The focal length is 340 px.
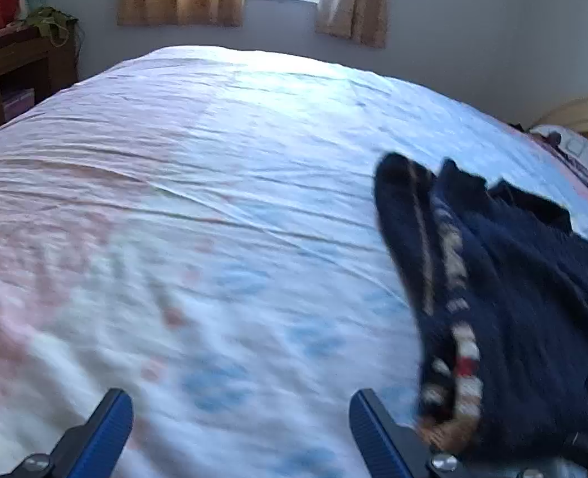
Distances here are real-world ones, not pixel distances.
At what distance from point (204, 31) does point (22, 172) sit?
191.8 centimetres

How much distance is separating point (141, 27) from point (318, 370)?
7.332 ft

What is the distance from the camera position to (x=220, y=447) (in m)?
0.11

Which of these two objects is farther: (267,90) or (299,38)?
(299,38)

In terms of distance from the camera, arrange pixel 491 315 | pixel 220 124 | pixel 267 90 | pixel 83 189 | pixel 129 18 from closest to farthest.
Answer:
pixel 491 315 < pixel 83 189 < pixel 220 124 < pixel 267 90 < pixel 129 18

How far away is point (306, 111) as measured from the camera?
0.49 metres

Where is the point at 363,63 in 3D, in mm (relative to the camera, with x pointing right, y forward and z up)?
(456, 1884, 1086)

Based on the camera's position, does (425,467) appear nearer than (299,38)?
Yes

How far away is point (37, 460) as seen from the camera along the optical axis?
2.02 inches

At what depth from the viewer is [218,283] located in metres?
0.19

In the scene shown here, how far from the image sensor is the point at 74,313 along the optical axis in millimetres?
144

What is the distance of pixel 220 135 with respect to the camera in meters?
0.36

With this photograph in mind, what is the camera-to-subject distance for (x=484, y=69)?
185.2cm

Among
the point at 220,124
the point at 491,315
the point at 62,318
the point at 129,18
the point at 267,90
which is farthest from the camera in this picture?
the point at 129,18

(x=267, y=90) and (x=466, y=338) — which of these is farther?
(x=267, y=90)

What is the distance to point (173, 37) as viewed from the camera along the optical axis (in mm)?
1723

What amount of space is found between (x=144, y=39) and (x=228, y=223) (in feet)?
6.89

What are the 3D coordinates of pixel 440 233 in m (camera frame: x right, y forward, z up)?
(0.104, 0.227, 0.007)

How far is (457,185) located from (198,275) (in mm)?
243

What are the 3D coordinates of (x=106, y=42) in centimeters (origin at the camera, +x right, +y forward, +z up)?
(-108.5, 166.9, 132.4)

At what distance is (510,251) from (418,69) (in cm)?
209.9

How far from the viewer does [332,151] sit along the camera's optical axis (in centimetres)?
38.2

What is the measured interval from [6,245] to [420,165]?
338 millimetres
